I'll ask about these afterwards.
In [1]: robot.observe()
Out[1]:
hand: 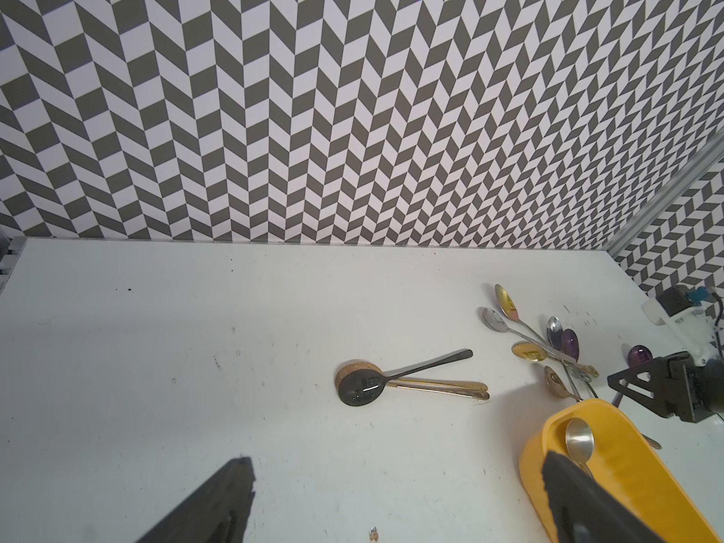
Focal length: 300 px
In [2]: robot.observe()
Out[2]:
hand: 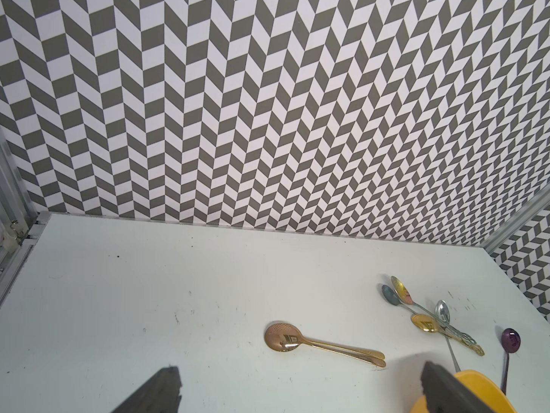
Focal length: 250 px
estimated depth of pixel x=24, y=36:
0.31 meters
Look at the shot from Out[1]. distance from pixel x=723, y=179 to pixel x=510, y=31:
0.67 meters
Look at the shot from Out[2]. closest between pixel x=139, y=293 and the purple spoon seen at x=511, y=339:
Pixel x=139, y=293
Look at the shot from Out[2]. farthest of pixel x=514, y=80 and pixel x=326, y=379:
Pixel x=514, y=80
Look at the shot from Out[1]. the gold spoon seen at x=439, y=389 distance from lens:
0.39 meters
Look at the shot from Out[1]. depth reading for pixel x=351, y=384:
0.36 meters
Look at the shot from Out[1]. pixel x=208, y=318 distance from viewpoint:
0.39 meters
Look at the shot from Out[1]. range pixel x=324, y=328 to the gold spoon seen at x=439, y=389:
0.17 meters
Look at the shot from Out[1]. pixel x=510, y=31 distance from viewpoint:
0.37 meters
